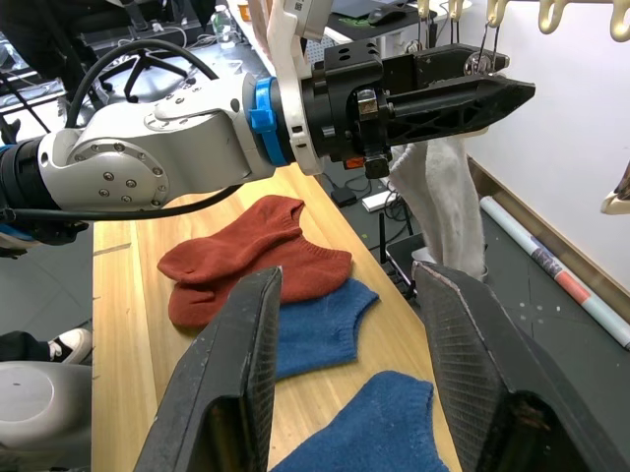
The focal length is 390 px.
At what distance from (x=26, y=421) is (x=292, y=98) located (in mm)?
379

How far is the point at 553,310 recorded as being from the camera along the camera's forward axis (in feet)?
3.541

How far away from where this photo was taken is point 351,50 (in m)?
0.205

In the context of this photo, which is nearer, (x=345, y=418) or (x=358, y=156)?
(x=358, y=156)

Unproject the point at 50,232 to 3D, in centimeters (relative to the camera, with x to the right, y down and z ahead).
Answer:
(-16.6, -0.1, 23.8)

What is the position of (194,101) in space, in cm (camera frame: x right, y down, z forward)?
(-6.6, -7.2, 20.7)

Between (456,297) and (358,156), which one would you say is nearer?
(456,297)

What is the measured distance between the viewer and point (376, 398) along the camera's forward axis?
0.988 feet

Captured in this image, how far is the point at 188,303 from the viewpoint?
14.85 inches

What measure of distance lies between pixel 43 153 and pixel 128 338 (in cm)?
23.1

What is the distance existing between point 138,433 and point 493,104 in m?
0.353

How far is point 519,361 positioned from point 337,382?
28.6 centimetres

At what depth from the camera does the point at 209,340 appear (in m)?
0.069

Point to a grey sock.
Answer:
(440, 206)

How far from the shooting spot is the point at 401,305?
0.374 metres

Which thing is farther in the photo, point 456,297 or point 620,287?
point 620,287

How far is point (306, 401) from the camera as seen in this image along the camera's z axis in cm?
31.8

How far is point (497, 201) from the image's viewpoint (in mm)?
1317
